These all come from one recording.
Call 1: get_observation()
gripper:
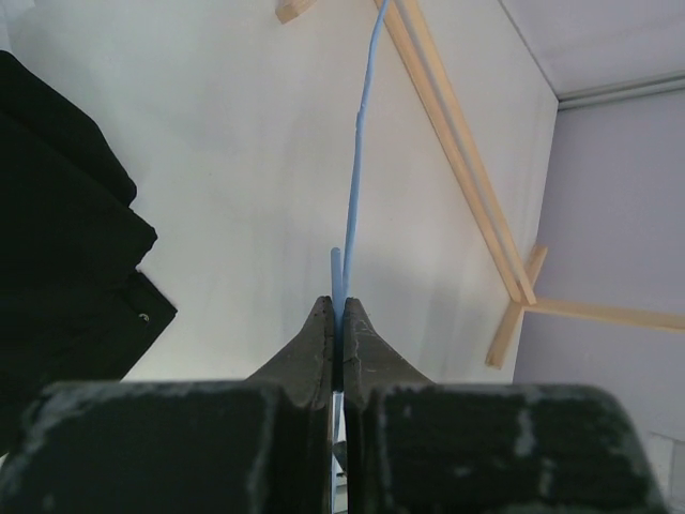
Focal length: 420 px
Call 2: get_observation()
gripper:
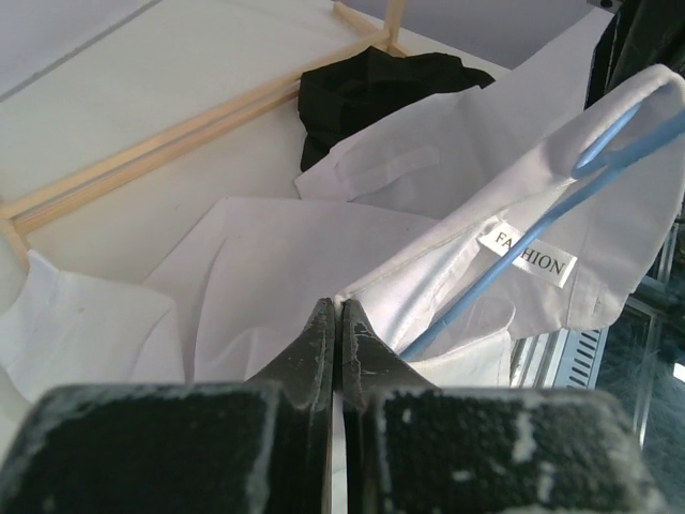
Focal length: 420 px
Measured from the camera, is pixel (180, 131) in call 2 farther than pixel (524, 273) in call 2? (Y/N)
Y.
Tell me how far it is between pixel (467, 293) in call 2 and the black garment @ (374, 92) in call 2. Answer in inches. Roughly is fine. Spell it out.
Sixteen inches.
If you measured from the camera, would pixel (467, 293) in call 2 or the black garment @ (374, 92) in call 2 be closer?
Pixel (467, 293) in call 2.
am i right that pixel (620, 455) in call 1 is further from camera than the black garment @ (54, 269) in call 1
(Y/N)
N.
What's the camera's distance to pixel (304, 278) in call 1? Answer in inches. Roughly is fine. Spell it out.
Sixteen inches.
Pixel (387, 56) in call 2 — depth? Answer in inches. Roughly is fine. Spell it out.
Twenty-two inches.
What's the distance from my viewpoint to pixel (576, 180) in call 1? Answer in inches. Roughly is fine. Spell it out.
Thirty-three inches.
